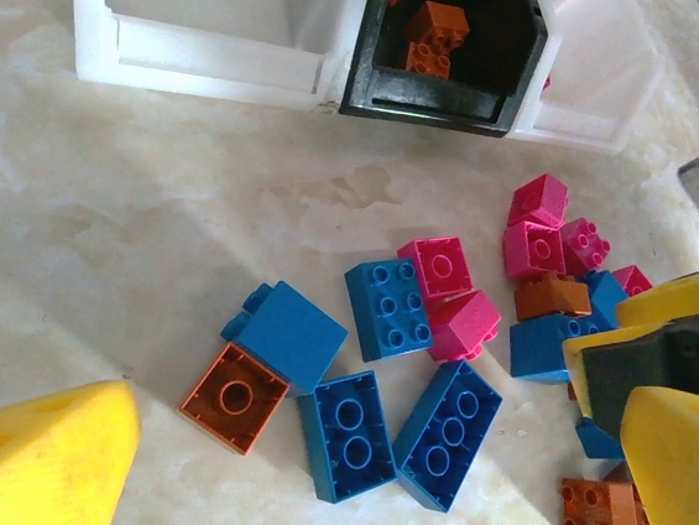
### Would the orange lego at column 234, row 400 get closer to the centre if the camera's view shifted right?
No.

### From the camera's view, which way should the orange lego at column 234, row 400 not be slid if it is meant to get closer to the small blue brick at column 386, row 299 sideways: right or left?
Left.

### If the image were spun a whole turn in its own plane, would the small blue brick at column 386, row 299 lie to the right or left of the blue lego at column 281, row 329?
Right.

